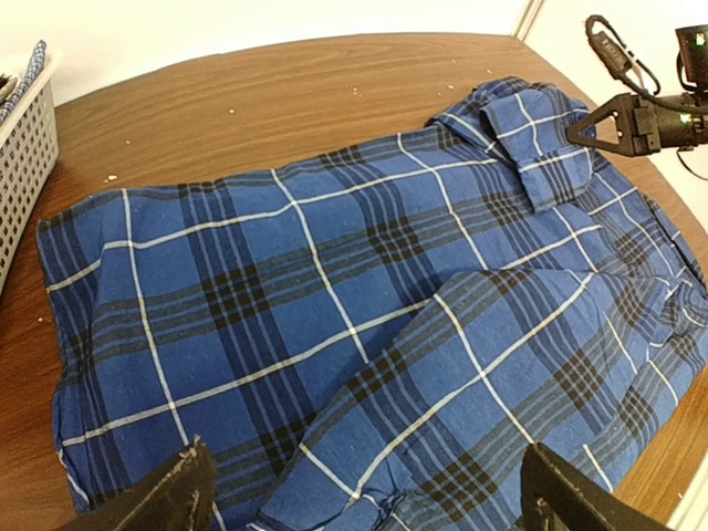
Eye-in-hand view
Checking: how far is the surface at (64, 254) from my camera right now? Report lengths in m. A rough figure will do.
0.19
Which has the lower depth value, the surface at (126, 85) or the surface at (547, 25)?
surface at (126, 85)
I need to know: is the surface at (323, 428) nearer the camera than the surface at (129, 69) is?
Yes.
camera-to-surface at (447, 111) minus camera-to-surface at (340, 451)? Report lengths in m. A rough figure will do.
0.17
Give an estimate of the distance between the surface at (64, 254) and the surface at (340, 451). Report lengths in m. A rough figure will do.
0.21
